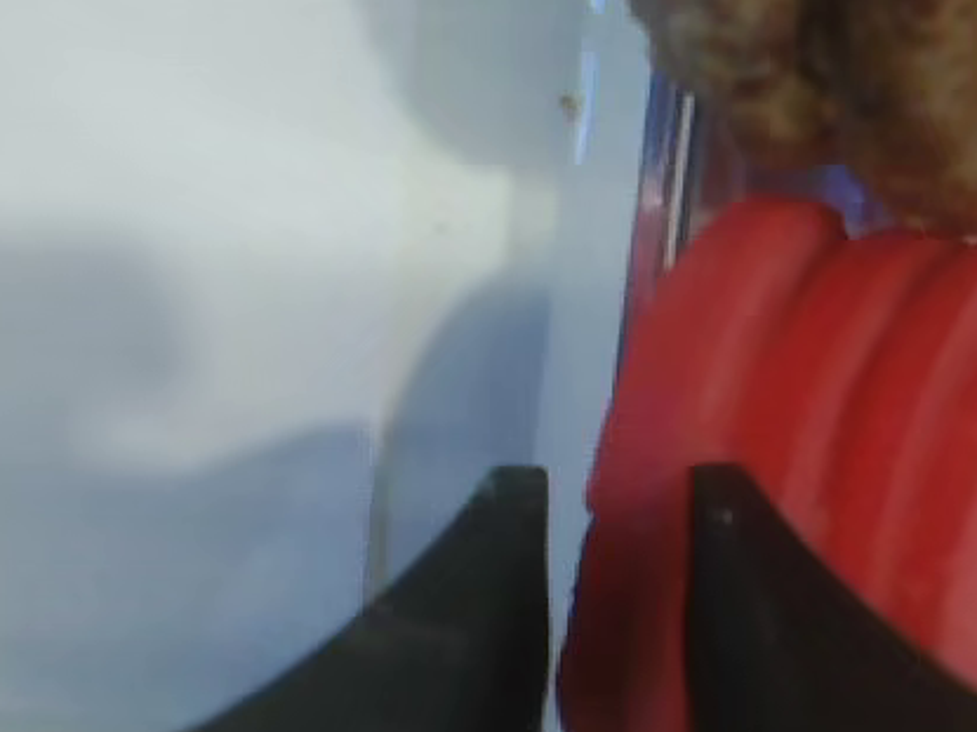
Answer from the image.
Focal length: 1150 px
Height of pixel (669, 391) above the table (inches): 2.3
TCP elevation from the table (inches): 2.4
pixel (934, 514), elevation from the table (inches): 2.1
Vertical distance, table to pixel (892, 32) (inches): 2.7
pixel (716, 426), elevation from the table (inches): 2.4
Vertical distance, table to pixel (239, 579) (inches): 0.0
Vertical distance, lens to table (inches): 6.8
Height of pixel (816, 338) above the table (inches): 2.0
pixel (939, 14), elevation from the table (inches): 2.8
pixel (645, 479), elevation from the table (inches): 2.4
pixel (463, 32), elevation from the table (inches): 0.0
